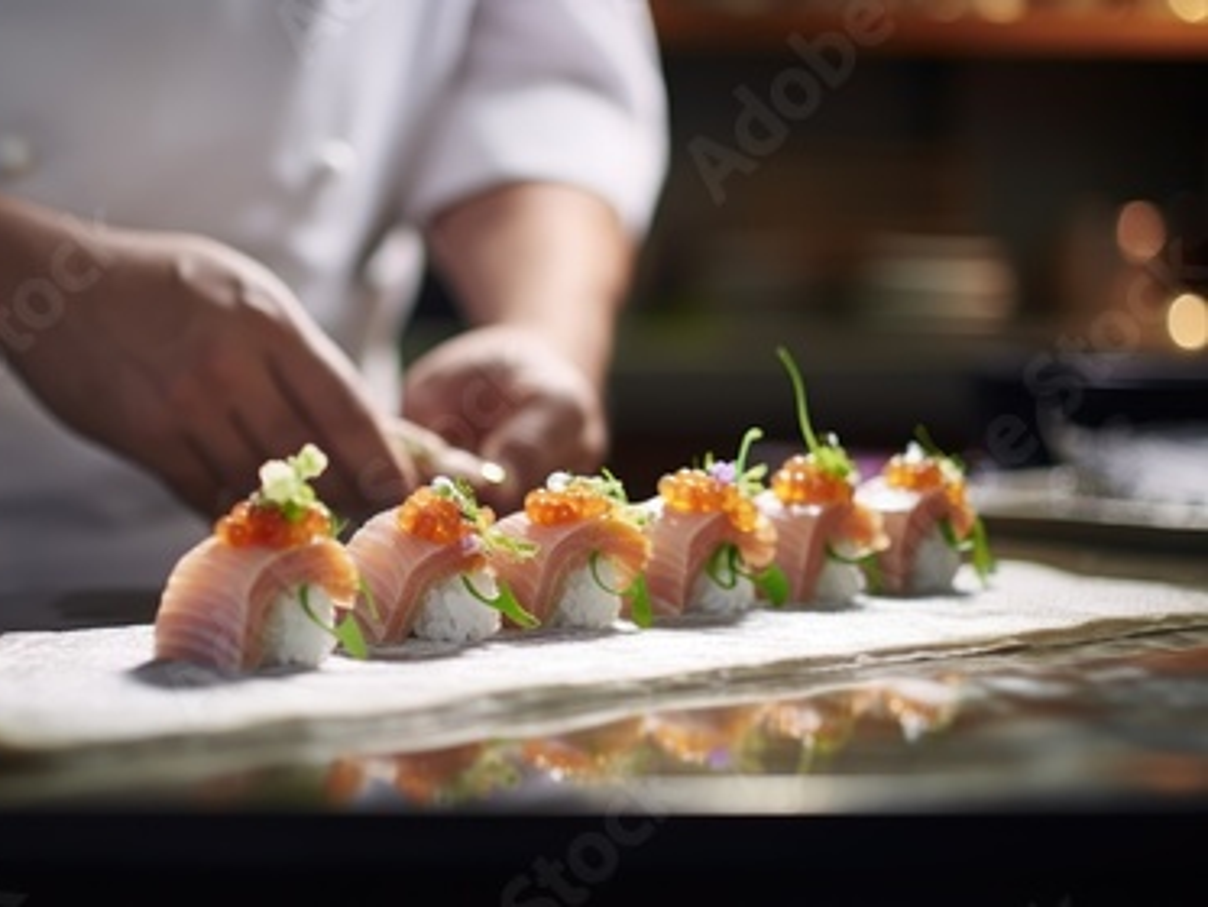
Of the two, the sushi roll at pixel (820,516) and the spot at pixel (260,30), which one is farther back? Answer: That's the spot at pixel (260,30).
Going by depth from the camera, is the spot at pixel (234,571) the nearer one relative to the spot at pixel (85,513)? True or false? Answer: true
What's the depth of the orange roe topping at pixel (270,526) in this frame? Report lengths in mm. Answer: Estimated at 970 mm.
Relative to the camera, is the spot at pixel (552,118) nearer than the row of sushi roll at pixel (565,552)? True or false? Answer: false
Next, the distance between the row of sushi roll at pixel (565,552) and the sushi roll at pixel (820,516). Report lengths in mm. Answer: Somewhere around 124 mm.
Straight-line distance, the spot at pixel (85,513) to the orange roe topping at pixel (270,526)? Report lengths in mm. Answer: My estimate is 407 mm.
